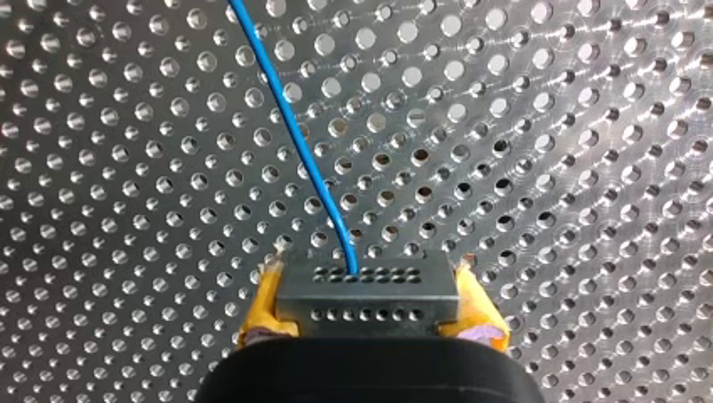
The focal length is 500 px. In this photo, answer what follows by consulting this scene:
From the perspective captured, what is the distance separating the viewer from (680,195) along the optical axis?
0.821 ft

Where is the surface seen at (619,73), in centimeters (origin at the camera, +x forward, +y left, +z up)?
(23.4, -12.0, 6.6)

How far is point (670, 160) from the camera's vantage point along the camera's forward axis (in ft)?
0.803

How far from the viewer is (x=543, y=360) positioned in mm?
291

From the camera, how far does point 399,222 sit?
271 millimetres

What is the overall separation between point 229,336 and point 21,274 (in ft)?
0.437

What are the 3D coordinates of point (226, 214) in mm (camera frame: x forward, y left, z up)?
(281, 73, 1)

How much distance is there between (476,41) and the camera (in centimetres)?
23.7

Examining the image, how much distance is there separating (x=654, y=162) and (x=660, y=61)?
47 millimetres

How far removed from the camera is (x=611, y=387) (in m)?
0.292

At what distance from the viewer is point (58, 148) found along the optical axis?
0.913 ft

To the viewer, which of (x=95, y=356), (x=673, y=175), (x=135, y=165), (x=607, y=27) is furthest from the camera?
(x=95, y=356)

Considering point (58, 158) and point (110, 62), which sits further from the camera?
point (58, 158)

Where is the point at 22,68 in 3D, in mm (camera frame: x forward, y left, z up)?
(265, 175, 77)

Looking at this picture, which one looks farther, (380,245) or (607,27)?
(380,245)

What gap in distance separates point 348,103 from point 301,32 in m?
0.040

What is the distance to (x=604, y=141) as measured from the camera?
0.245m

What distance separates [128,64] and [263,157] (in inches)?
3.18

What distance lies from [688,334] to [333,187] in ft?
0.684

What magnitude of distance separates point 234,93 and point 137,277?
0.423ft

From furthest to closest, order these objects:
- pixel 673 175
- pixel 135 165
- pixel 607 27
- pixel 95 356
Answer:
pixel 95 356
pixel 135 165
pixel 673 175
pixel 607 27

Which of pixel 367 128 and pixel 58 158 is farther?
pixel 58 158

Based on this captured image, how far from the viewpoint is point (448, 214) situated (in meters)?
0.268
